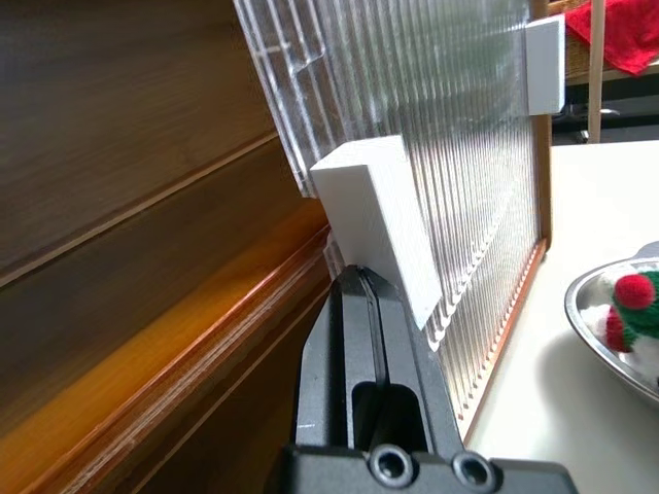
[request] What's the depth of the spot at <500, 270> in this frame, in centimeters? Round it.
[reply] 22 centimeters, roughly.
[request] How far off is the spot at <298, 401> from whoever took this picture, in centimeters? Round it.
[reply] The camera is 7 centimeters from the spot at <298, 401>.
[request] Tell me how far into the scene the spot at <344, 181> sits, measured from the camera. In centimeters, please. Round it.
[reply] Looks like 10 centimeters.
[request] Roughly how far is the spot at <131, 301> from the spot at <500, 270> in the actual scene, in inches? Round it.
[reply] Looks like 8 inches.
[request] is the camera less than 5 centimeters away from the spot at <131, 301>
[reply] No
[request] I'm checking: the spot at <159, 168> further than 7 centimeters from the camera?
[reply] Yes
